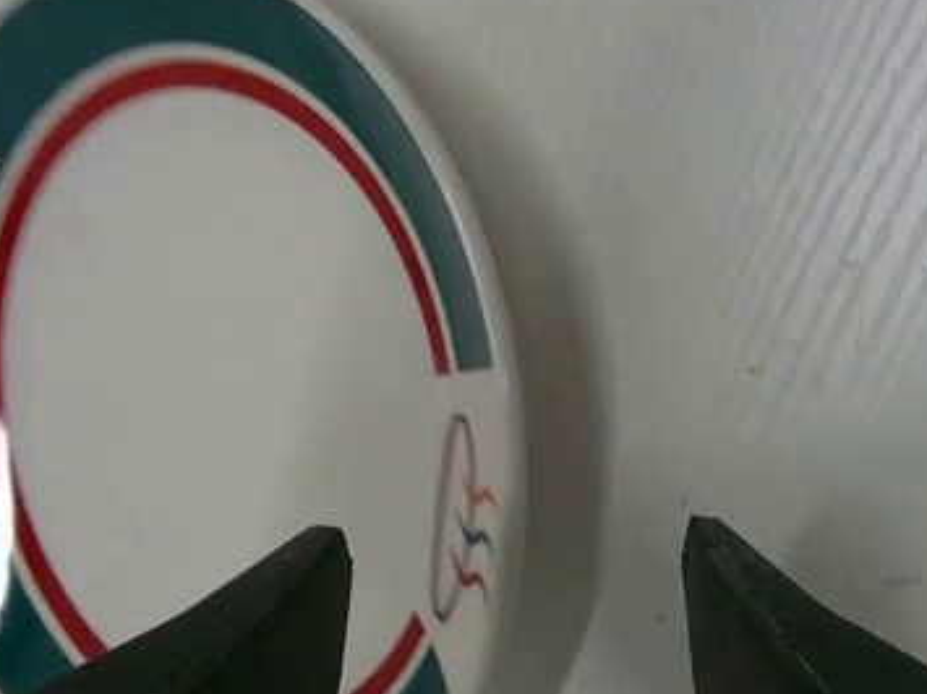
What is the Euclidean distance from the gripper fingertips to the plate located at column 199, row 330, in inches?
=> 4.9
